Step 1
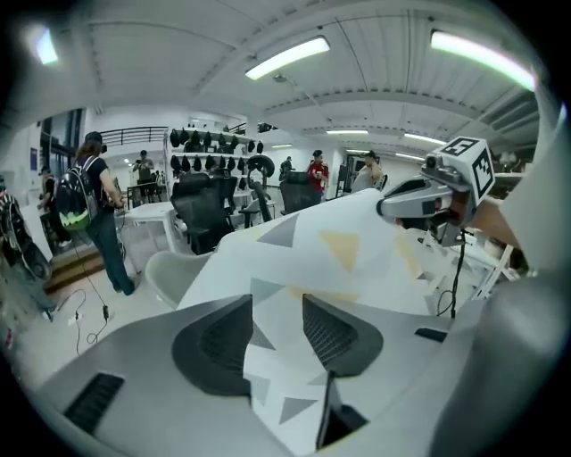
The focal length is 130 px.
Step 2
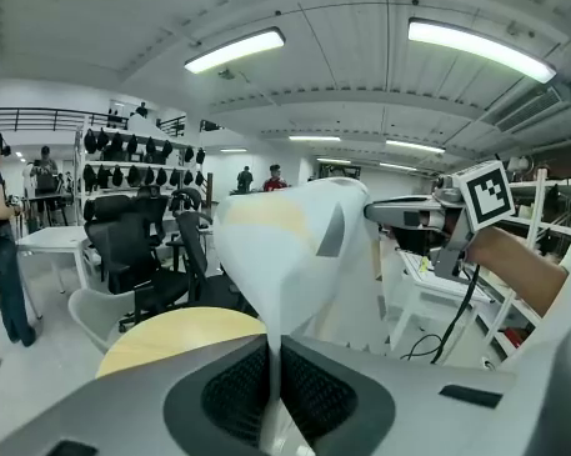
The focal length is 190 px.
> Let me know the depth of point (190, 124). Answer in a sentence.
The distance from the camera to point (190, 124) is 334 centimeters.
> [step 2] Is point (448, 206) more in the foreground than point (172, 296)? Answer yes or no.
Yes
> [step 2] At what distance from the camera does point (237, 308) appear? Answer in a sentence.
Point (237, 308) sits 110 centimeters from the camera.
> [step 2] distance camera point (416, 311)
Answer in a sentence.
Point (416, 311) sits 116 centimeters from the camera.
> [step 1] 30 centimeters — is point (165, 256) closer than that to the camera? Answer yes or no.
No
